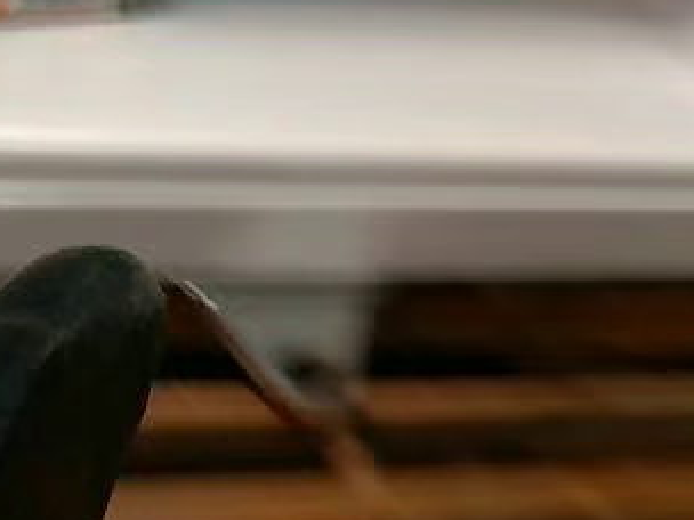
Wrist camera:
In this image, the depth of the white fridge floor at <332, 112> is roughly 0.237 meters.
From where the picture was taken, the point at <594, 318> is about 0.246 meters away.
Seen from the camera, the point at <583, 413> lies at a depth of 0.208 meters.
